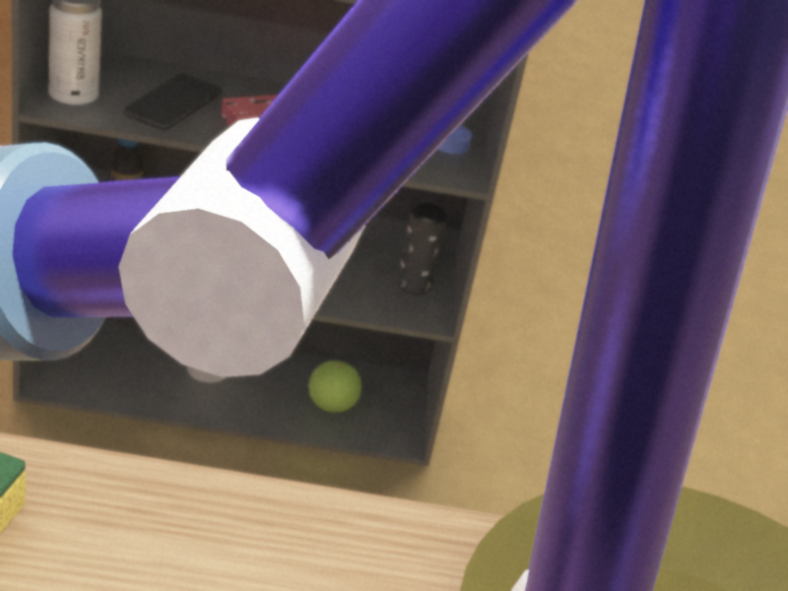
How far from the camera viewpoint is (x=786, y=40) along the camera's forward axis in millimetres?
320

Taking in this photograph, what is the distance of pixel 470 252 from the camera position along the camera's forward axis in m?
1.860

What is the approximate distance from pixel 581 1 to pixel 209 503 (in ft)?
10.411

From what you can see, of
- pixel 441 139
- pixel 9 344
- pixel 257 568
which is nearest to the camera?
pixel 441 139

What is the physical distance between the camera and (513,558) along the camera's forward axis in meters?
0.750

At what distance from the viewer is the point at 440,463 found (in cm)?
205.3

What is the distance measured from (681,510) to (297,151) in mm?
529

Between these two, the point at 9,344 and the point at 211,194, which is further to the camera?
the point at 9,344

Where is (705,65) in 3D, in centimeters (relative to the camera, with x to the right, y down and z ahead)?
(7.6, -5.6, 32.1)

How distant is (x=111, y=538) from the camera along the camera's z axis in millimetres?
735

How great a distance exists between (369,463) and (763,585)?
1279 millimetres

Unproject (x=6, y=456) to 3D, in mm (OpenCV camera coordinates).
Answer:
(-214, 89, 727)

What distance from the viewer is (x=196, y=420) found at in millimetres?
2028

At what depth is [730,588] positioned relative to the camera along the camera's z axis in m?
0.776

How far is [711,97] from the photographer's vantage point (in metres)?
0.325

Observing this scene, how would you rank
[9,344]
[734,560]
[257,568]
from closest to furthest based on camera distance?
[9,344]
[257,568]
[734,560]

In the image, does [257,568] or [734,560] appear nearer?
[257,568]

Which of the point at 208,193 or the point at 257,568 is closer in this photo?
the point at 208,193

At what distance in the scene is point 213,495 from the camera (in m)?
0.775

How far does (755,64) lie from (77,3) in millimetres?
1489

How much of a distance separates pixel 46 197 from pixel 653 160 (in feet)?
0.593

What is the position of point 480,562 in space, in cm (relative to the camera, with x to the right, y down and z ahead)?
(4.8, 14.9, 73.5)

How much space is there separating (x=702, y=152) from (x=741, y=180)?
0.047 ft
